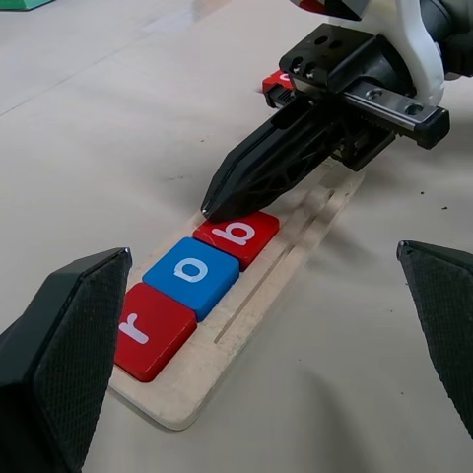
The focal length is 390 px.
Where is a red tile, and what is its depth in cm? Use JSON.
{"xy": [156, 324], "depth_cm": 14.3}
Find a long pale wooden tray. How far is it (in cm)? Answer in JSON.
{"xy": [173, 399], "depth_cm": 12.7}
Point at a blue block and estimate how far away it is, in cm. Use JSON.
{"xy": [195, 273], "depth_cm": 16.0}
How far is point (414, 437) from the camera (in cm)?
11.8
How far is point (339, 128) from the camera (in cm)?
16.9
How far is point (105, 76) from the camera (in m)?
0.355
